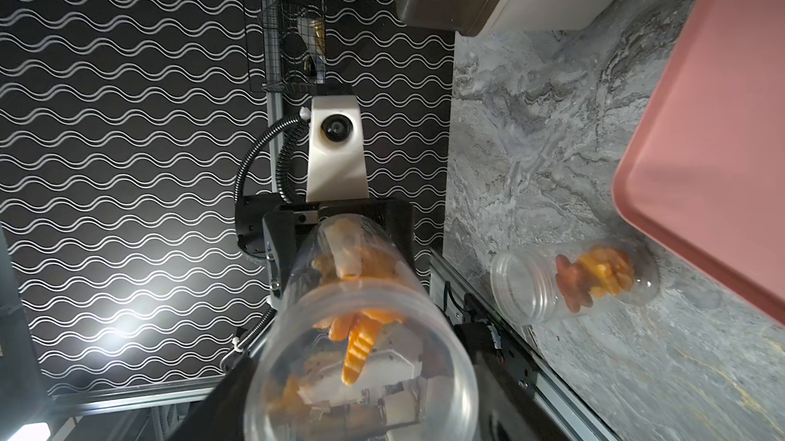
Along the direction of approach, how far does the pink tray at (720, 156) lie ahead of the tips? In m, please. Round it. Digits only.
0.16

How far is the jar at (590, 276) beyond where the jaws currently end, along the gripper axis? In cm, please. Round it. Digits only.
16

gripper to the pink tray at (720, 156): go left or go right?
right

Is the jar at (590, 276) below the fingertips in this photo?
no

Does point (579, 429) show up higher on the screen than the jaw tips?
no

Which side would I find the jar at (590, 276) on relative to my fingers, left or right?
right

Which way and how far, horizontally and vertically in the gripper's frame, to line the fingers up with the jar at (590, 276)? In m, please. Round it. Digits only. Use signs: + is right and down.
0.20, 0.09

